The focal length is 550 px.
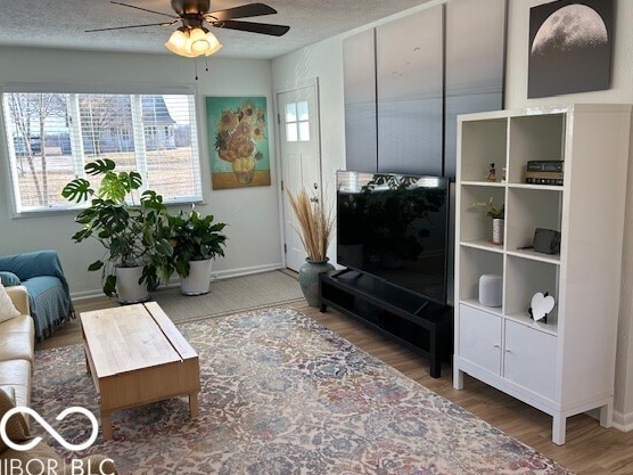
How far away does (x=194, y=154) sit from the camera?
5.77 m

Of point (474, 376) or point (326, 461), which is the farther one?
point (474, 376)

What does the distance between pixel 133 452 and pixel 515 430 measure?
72.8 inches

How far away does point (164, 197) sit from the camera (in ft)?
18.7

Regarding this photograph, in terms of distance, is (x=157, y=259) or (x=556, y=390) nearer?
(x=556, y=390)

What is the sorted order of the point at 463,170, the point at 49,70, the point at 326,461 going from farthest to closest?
the point at 49,70 > the point at 463,170 > the point at 326,461

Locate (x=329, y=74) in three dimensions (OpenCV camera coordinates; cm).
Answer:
(12, -145, 491)

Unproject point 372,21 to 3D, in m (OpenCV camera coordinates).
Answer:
(0.43, -1.64, 4.17)

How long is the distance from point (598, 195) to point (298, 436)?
5.92 ft

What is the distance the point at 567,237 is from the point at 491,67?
4.16ft

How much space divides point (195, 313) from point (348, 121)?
211cm

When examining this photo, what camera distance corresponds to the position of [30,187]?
5104mm

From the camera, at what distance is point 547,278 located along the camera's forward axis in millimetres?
2943

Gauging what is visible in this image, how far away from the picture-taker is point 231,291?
5.44 meters

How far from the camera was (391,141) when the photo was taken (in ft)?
13.8

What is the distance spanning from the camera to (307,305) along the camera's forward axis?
15.9 feet

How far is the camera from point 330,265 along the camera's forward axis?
4.81m

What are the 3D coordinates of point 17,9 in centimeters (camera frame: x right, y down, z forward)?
(-188, -143, 344)

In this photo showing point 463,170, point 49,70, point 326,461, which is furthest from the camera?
point 49,70

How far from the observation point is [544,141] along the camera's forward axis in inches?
111

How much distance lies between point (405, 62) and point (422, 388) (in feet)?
7.39

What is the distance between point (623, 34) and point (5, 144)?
15.8 feet

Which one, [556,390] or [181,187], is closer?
[556,390]
